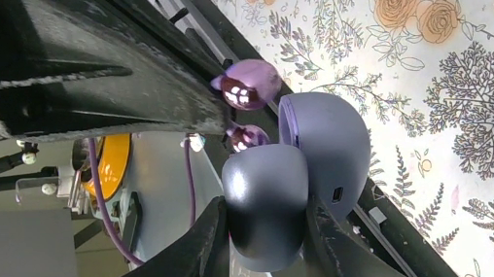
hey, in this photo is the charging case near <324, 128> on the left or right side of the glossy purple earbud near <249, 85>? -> Right.
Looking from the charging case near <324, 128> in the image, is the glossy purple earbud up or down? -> Up.
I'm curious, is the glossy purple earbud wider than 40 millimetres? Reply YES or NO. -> NO.
